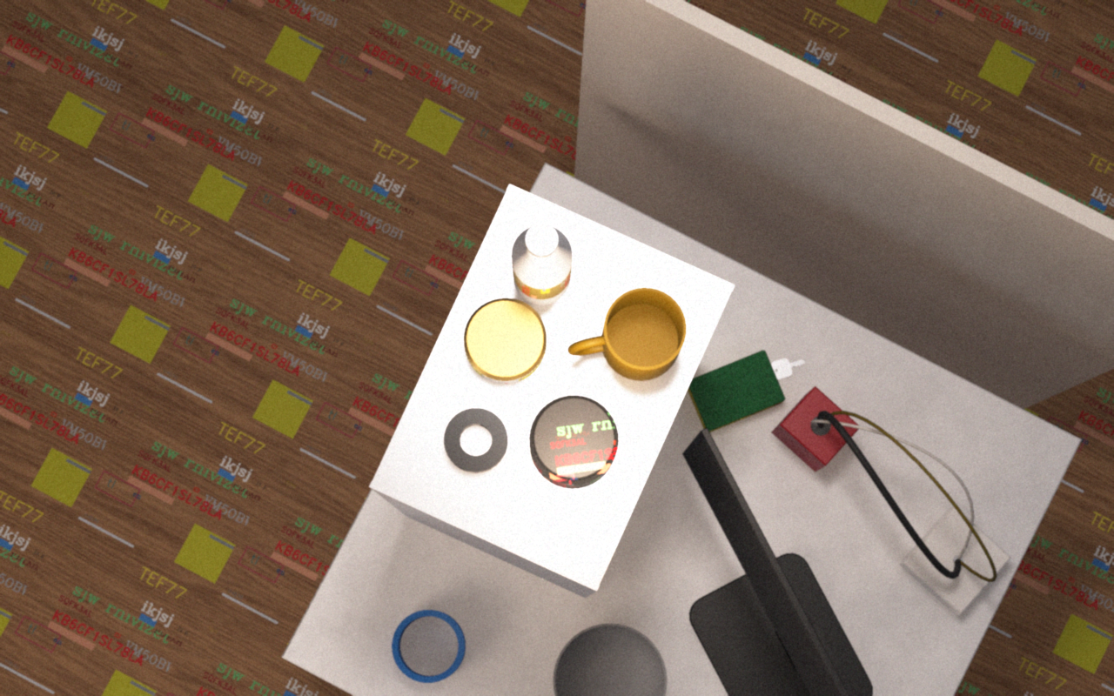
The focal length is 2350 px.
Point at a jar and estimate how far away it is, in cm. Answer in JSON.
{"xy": [573, 441], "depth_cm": 229.5}
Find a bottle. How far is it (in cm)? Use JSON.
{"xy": [541, 264], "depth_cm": 223.6}
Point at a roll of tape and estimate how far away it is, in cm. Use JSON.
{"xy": [399, 657], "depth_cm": 297.1}
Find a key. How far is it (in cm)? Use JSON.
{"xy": [784, 367], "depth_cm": 306.2}
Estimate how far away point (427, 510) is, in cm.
239.0
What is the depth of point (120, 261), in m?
3.919
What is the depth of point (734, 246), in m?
3.667
